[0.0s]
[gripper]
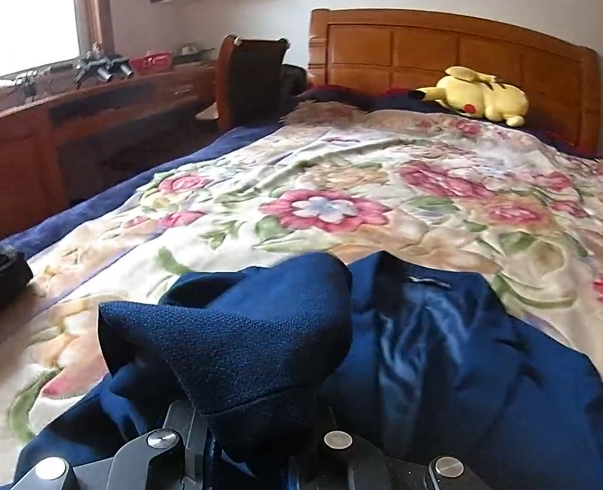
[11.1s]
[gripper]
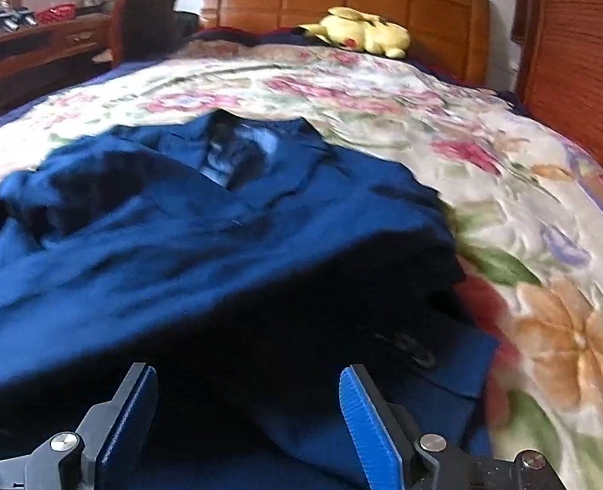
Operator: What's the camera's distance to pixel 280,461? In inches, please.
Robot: 5
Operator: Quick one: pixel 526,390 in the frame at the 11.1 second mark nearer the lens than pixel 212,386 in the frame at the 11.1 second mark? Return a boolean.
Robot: false
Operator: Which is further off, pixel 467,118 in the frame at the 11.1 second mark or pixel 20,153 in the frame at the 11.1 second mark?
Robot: pixel 467,118 in the frame at the 11.1 second mark
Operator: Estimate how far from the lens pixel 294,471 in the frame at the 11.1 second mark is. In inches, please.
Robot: 5
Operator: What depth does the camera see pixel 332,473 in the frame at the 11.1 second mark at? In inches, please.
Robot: 5
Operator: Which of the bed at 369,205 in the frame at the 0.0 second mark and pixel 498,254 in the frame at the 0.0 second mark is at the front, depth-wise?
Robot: pixel 498,254 in the frame at the 0.0 second mark
